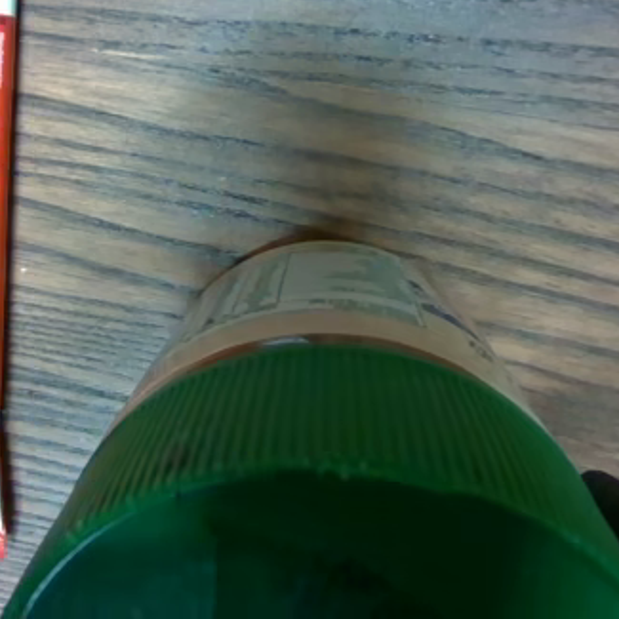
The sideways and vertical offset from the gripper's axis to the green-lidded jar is 0.6 cm right and 3.0 cm up.
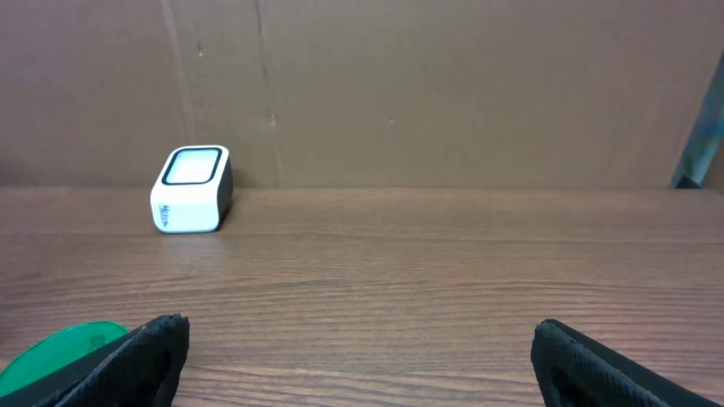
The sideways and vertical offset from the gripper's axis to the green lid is 17.4 cm left and 10.1 cm down.
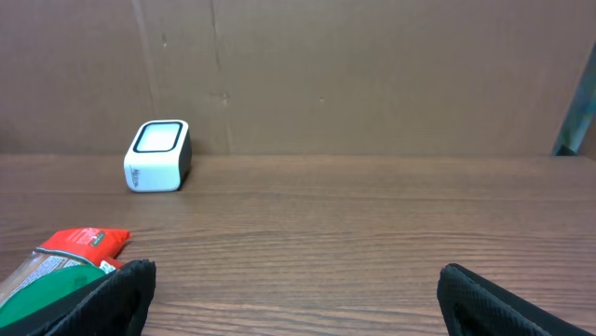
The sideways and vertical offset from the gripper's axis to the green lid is 17.4 cm left and 10.2 cm down.
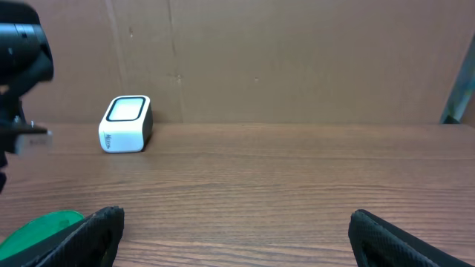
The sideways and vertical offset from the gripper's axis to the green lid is 17.4 cm left and 10.1 cm down.
